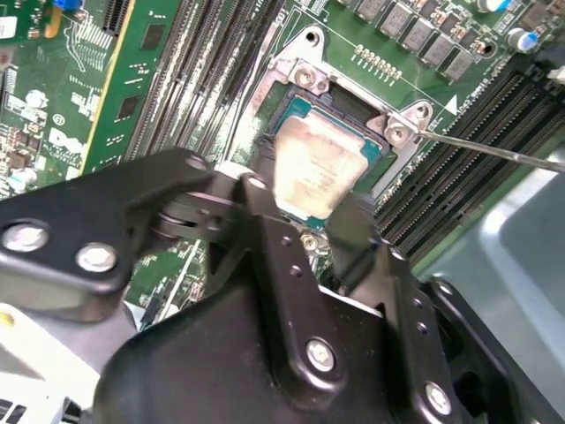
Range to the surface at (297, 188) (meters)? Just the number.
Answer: 0.164
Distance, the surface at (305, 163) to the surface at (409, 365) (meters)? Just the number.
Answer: 0.102
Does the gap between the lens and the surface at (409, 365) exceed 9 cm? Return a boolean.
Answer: False
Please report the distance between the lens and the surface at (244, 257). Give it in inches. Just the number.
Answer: 3.4
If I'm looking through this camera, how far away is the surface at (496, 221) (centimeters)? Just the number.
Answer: 17.2
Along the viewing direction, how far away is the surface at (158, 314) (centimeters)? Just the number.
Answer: 22.6
